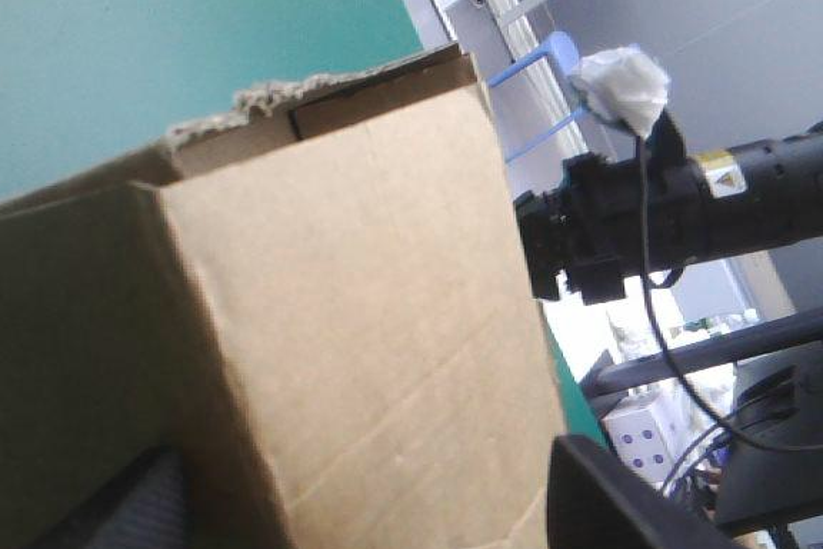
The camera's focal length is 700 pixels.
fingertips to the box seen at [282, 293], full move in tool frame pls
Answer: left by 1.5cm / up by 3.1cm / forward by 1.4cm
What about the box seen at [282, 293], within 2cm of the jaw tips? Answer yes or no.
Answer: no
